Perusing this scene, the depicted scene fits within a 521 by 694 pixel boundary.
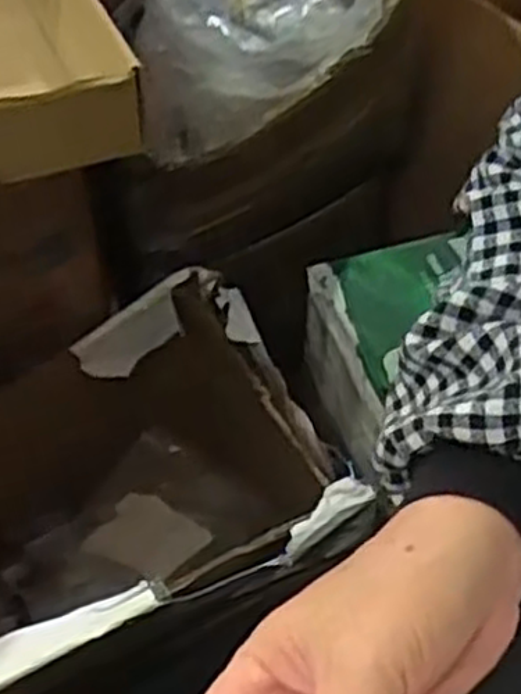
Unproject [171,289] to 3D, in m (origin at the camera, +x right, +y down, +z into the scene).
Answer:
(-0.084, -0.052, 0.888)

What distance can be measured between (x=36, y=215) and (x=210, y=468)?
0.274 meters

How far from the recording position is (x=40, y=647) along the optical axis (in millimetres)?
648

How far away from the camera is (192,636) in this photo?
0.753 metres

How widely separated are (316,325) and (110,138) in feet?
1.156

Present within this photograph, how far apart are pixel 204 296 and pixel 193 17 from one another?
0.775ft

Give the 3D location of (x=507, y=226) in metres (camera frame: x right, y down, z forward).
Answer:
(0.092, -0.043, 0.371)

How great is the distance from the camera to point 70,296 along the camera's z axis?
871 mm

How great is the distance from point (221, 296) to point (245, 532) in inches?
8.94

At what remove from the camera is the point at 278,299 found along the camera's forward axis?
1035mm

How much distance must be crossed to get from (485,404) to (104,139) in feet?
1.328

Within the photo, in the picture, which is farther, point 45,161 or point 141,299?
point 141,299

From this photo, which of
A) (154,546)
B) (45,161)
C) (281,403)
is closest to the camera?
(45,161)

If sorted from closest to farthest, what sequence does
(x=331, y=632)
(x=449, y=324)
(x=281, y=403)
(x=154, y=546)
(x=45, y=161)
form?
(x=331, y=632) → (x=449, y=324) → (x=45, y=161) → (x=281, y=403) → (x=154, y=546)

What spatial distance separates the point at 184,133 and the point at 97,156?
22.4 cm

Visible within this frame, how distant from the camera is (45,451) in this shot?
2.915 ft

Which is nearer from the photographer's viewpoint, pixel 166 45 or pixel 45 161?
pixel 45 161

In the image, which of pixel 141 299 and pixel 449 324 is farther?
pixel 141 299

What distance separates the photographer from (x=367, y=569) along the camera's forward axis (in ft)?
0.935

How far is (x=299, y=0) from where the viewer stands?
0.812 m

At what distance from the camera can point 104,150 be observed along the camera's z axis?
2.103 ft

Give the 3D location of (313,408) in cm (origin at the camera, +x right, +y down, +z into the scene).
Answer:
(5.7, 6.9, 103.1)

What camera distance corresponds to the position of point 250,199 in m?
0.890
